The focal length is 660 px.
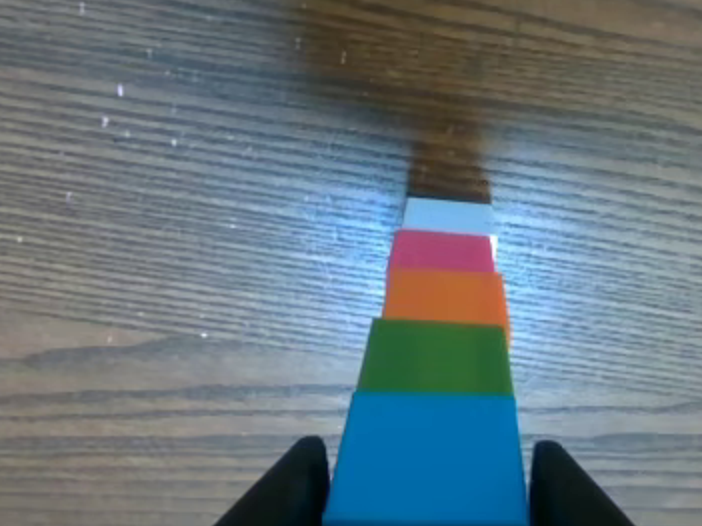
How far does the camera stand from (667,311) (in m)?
0.202

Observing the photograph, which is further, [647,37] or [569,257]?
[569,257]

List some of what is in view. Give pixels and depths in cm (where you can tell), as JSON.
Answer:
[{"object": "white cube", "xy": [449, 219]}, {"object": "orange cube", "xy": [449, 297]}, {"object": "green cube", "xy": [435, 359], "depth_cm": 10.3}, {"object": "blue cube", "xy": [429, 507], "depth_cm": 7.6}]

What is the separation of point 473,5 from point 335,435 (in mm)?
151

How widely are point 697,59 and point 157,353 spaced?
19.4cm

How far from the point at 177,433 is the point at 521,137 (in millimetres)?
161

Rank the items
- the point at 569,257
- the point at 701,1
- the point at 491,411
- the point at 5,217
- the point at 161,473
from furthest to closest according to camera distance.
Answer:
the point at 161,473 → the point at 5,217 → the point at 569,257 → the point at 701,1 → the point at 491,411

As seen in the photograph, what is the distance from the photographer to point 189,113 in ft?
0.653

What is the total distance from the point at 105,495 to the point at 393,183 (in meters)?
0.168

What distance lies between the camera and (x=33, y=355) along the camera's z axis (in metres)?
0.240

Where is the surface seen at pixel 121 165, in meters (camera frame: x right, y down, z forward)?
(-0.069, -0.030, 0.208)

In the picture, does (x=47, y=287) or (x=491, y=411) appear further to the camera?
(x=47, y=287)

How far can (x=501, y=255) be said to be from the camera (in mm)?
202

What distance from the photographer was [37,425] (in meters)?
0.253

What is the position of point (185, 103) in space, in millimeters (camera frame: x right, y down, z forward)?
(-47, -46, 198)

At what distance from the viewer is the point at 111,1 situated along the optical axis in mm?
190

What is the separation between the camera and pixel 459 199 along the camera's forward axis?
19.7 centimetres

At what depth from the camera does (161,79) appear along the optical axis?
0.644 ft
